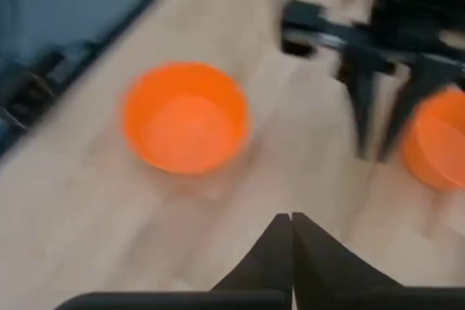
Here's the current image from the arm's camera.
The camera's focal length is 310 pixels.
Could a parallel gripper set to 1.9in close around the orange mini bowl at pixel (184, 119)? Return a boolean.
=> False
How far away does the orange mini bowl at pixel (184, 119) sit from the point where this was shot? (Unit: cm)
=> Approximately 32.9cm.
